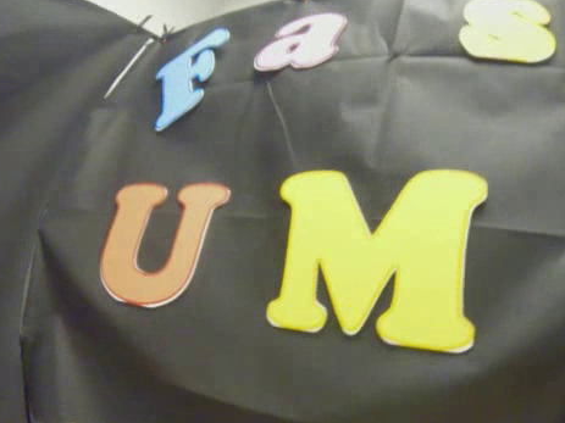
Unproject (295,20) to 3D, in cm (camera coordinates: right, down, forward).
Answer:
(-1.2, -61.5, 97.6)

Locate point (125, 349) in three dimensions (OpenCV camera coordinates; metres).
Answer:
(-0.353, 0.296, 0.741)

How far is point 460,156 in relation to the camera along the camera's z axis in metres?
0.59

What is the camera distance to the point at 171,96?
3.520 feet

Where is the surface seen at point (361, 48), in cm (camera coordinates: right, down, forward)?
(14.1, -42.4, 79.8)

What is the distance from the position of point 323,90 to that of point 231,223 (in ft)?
1.17

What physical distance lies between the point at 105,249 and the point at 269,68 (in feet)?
1.98

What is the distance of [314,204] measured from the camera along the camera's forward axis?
68.5 centimetres

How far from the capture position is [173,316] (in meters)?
0.72

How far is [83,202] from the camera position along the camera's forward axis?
0.97 meters

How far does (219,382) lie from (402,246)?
0.41m

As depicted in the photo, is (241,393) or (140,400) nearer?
(241,393)

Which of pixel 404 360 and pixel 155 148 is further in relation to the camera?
pixel 155 148

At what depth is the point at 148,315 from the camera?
742 mm

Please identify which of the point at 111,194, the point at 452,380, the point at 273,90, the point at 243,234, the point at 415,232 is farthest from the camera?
the point at 111,194

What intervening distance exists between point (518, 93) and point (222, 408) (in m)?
0.83

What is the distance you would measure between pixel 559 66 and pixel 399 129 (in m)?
0.36

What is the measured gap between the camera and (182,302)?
28.53 inches

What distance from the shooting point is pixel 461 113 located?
2.038ft

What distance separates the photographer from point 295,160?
2.458 ft

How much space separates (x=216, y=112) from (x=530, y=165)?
0.71 metres

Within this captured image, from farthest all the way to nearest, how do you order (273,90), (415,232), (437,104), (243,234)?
(273,90) → (243,234) → (437,104) → (415,232)

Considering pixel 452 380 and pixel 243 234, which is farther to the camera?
pixel 243 234
